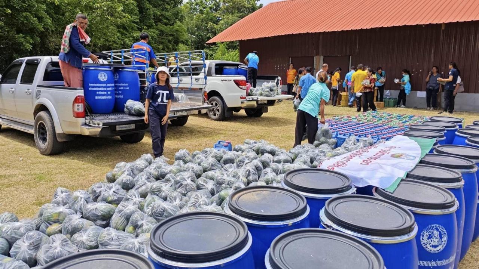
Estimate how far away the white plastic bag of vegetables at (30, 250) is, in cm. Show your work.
Edges: (38, 230), (22, 261)
Real size ≈ 25.4 cm
Size in pixels = sqrt((38 - 22)^2 + (261 - 230)^2) = 35 px
Focal length ≈ 330 px
Distance from the camera = focal length * real size / size in pixels = 330 * 25.4 / 35 = 239.5 cm
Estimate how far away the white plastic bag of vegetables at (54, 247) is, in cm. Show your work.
Edges: (37, 261), (76, 246)
Real size ≈ 29.2 cm
Size in pixels = sqrt((76 - 37)^2 + (261 - 246)^2) = 42 px
Distance from the camera = focal length * real size / size in pixels = 330 * 29.2 / 42 = 229.4 cm
